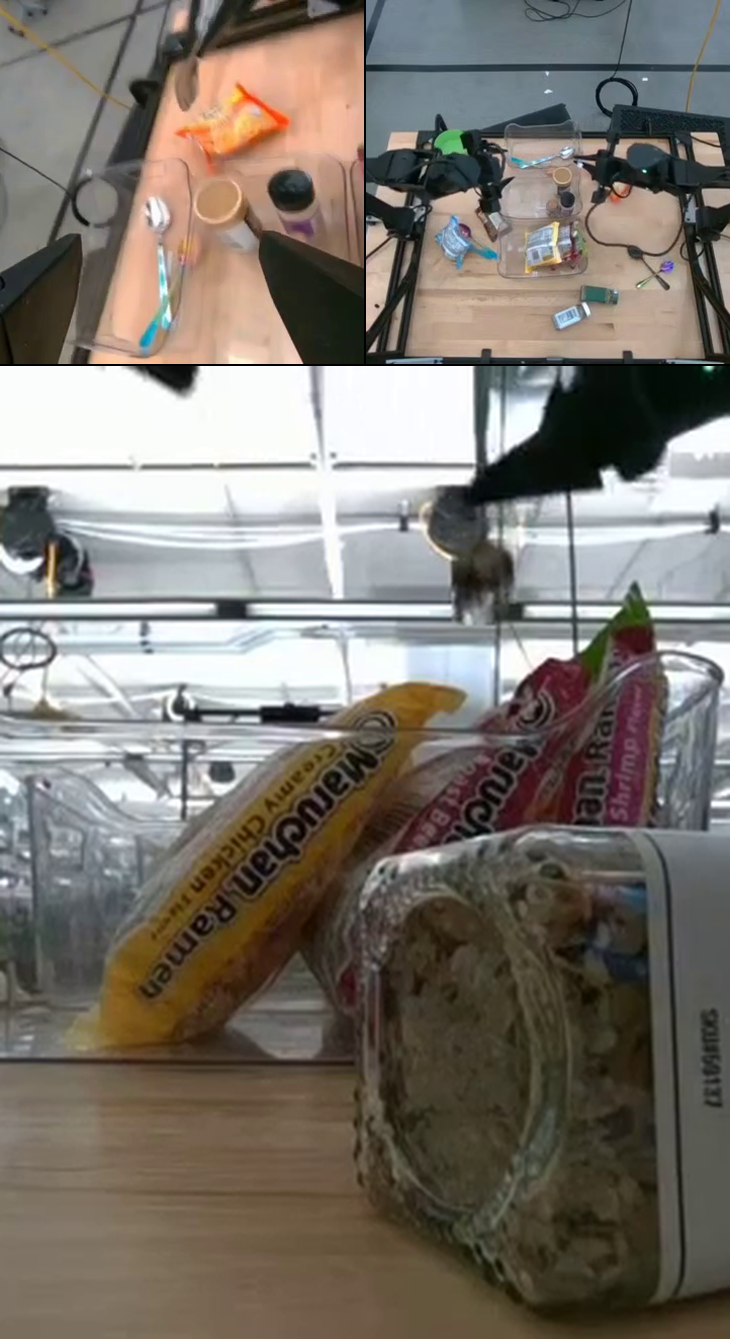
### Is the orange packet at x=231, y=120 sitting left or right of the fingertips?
right

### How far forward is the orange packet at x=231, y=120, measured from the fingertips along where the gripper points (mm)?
415

